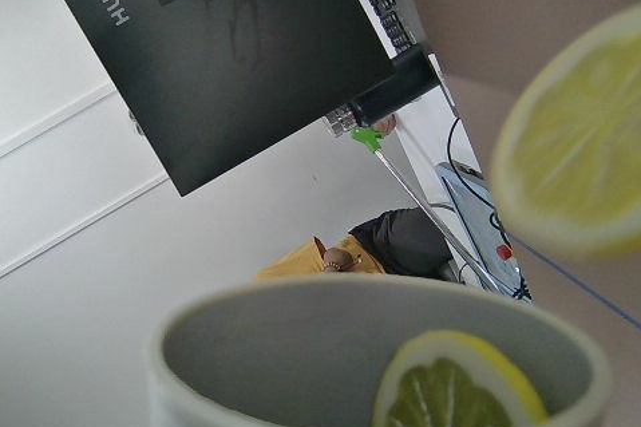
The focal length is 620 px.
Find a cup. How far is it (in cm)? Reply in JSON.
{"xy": [268, 370], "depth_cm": 15.4}
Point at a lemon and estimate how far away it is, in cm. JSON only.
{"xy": [450, 387], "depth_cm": 13.8}
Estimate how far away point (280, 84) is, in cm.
76.6
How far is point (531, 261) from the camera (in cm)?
81.9
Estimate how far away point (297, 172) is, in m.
2.808
